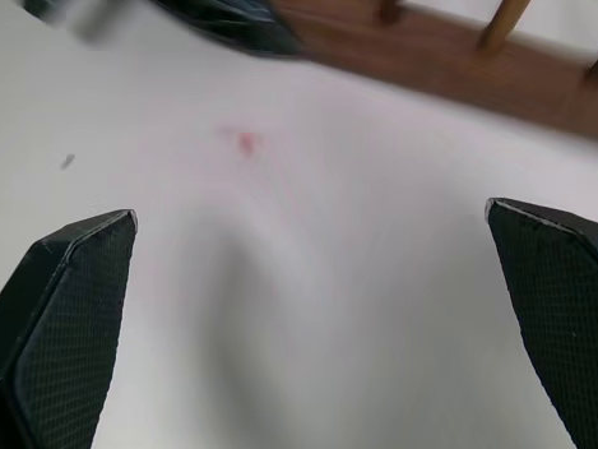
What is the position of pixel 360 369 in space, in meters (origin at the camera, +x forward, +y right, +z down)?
(0.146, 0.017, 0.041)

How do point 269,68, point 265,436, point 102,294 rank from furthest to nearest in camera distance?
point 269,68
point 265,436
point 102,294

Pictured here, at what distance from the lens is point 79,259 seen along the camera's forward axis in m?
0.072

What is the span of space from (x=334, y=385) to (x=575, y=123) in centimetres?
12.7

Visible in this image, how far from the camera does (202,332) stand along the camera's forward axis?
14.6cm

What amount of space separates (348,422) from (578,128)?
0.434ft

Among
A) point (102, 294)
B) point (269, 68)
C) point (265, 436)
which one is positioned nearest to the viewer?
point (102, 294)

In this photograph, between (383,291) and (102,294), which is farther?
(383,291)

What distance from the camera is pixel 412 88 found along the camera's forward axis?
0.196 m

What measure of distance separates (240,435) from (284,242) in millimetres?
58

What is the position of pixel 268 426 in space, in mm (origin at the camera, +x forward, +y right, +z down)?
(138, -8, 54)

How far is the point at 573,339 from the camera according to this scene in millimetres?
78

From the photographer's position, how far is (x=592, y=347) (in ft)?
0.242

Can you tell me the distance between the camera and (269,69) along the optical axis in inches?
7.55

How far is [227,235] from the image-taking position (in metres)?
0.161

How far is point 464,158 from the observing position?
0.185 meters

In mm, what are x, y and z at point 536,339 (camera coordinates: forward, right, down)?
(89, 40, 19)

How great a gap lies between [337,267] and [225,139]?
60 millimetres

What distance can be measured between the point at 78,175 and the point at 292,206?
73 millimetres

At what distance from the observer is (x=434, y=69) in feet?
0.635

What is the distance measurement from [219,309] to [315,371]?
1.29 inches
